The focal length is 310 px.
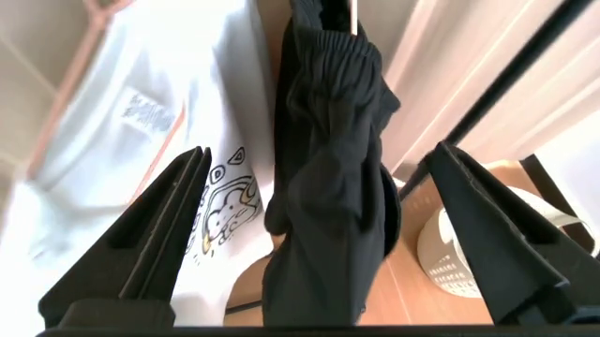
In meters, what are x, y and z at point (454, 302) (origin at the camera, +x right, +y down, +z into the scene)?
(0.596, 0.521, 1.164)

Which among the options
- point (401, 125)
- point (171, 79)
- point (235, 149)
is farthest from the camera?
point (401, 125)

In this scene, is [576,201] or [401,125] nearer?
[401,125]

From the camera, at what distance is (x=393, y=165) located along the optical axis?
1120 mm

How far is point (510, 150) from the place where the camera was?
1398 millimetres

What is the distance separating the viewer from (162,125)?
27.1cm

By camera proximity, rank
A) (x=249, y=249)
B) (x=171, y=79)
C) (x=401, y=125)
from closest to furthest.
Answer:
(x=171, y=79) → (x=249, y=249) → (x=401, y=125)

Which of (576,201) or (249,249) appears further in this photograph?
(576,201)

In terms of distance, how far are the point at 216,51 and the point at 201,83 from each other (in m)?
0.042

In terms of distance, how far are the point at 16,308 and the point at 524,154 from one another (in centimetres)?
185.7

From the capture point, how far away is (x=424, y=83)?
77.1 cm

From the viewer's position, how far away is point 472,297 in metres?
1.106

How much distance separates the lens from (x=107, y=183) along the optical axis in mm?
222

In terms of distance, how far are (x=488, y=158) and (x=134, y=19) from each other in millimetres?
1599

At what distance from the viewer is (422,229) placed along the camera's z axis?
127.4cm

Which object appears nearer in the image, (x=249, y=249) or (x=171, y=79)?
(x=171, y=79)

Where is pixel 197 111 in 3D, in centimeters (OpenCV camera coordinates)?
(-10.8, -5.9, 32.3)

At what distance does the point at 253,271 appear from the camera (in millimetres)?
1171

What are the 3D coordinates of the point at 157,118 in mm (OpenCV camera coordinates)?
(-121, -42, 258)

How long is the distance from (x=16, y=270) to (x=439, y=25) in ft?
2.407

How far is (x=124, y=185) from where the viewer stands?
0.244m

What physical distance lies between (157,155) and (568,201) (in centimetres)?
171.3

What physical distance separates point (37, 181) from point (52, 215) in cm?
2.6
